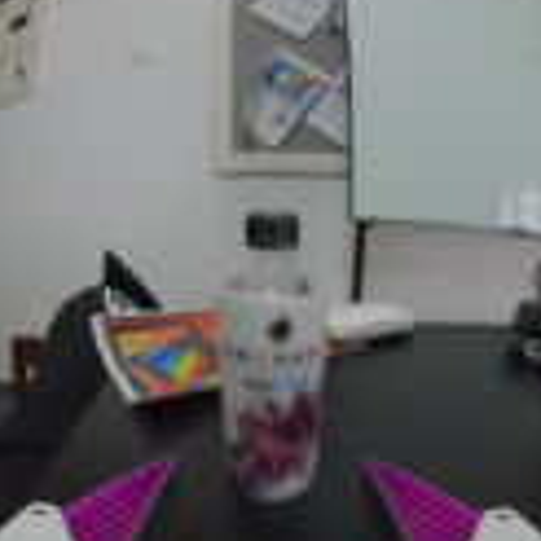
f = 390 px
Q1. Report the point-to-point distance between the surface at (345,120) and the surface at (239,195).
A1. 16.5 in

Q2. Report the point-to-point distance between the surface at (191,296) and the surface at (534,151).
A2. 46.1 in

Q3. Report the point-to-point distance between the surface at (415,191) and the surface at (411,354).
A3. 18.0 in

Q4. farther from camera: the surface at (415,191) or the surface at (345,120)?
A4. the surface at (345,120)

Q5. How far away from the viewer does the surface at (239,195) sit?
A5. 49.0 in

